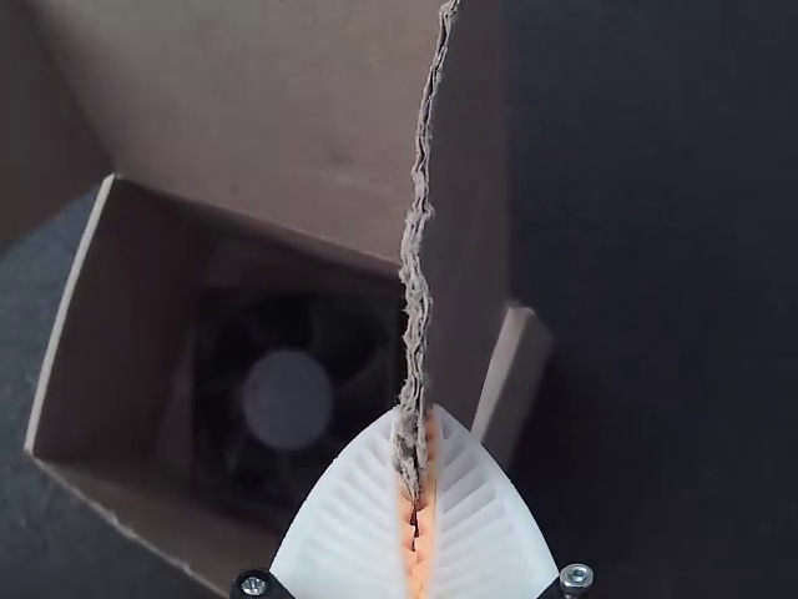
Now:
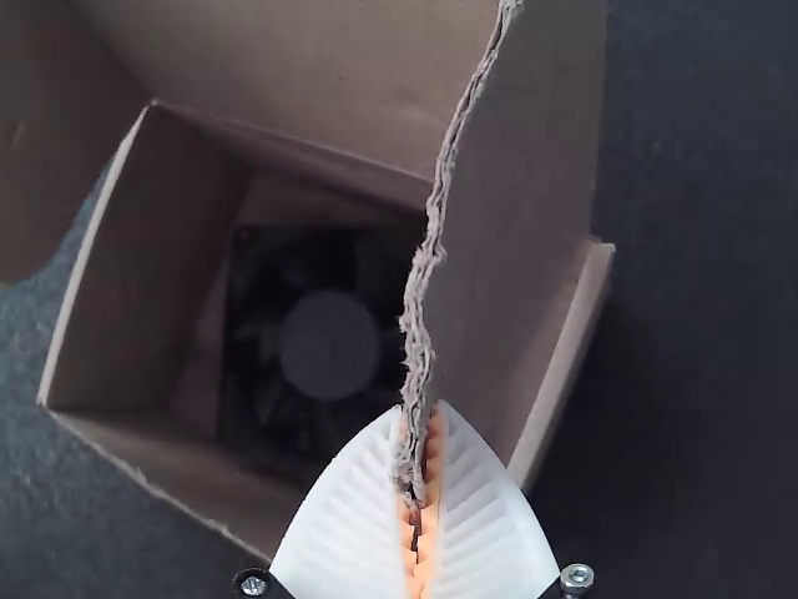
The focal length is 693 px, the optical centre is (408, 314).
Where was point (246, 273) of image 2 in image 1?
[212, 333]
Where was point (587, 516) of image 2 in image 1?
hidden
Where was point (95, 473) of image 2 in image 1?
[83, 516]
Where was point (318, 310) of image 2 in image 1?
[278, 366]
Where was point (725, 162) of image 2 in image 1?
[668, 211]
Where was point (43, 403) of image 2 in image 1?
[29, 451]
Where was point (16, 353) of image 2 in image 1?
[8, 403]
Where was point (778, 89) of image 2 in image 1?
[725, 132]
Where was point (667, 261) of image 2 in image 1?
[609, 311]
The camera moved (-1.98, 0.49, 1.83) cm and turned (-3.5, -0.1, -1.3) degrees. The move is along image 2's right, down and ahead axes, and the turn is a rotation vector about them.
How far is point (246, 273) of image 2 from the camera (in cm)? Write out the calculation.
In image 1: (212, 333)
Lens distortion: too large to triangulate
Estimated depth: about 28.0 cm
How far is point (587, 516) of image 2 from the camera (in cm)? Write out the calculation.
In image 1: hidden, so can't triangulate
Estimated depth: about 25.7 cm
